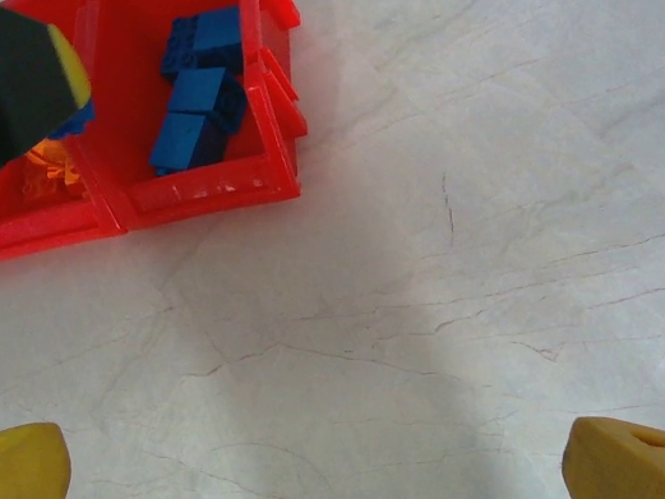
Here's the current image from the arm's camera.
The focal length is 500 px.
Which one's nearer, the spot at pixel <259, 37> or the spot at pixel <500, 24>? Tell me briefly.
Should be the spot at pixel <259, 37>.

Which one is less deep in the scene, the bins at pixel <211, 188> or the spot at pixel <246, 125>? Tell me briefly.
The bins at pixel <211, 188>, by the look of it.

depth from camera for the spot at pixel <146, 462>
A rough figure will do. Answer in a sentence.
The depth is 12 inches.

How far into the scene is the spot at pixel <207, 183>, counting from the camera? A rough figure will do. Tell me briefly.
Approximately 11 inches.

